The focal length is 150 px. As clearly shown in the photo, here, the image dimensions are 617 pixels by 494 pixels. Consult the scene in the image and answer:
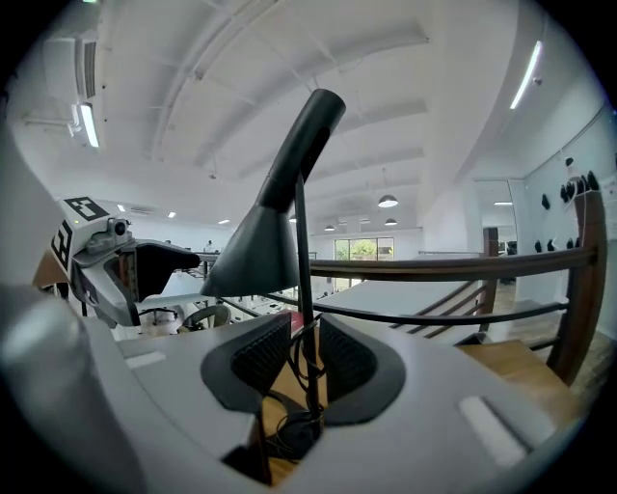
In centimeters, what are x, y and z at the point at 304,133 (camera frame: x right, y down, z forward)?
(-0.3, -11.4, 13.0)

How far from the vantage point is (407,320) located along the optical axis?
0.450 metres

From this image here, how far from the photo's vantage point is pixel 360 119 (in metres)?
2.178

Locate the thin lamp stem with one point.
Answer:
(301, 271)

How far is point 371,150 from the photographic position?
3.023 metres

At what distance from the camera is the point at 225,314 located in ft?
2.739

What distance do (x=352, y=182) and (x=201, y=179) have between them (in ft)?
15.855

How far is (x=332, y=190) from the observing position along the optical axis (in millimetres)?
5156

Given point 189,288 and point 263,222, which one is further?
point 189,288

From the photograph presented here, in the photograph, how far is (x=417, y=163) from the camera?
3.010m

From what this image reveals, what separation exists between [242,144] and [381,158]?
11.327 feet

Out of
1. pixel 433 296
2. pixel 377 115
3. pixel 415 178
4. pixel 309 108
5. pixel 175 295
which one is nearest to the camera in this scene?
pixel 309 108

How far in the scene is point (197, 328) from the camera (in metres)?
0.662

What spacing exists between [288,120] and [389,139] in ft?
7.188

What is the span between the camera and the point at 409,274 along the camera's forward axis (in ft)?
1.539

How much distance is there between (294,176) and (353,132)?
3.391 metres

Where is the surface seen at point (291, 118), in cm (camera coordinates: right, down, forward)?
(-29.2, -235.9, 222.4)

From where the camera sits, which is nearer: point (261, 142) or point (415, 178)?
point (261, 142)
